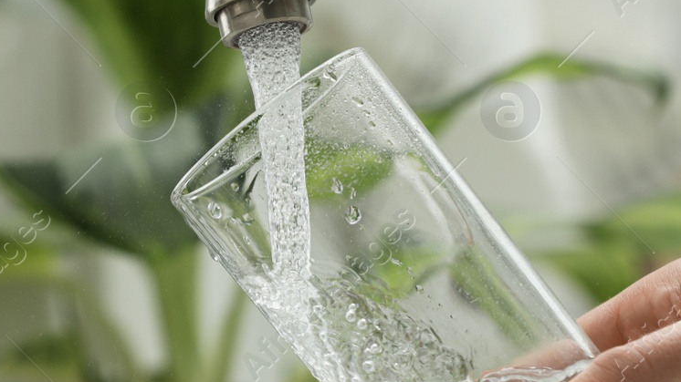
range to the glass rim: 15.5 in
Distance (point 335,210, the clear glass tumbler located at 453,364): 1.8 in
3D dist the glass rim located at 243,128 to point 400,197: 1.6 in
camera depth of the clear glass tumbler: 15.6 in
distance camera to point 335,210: 15.6 in
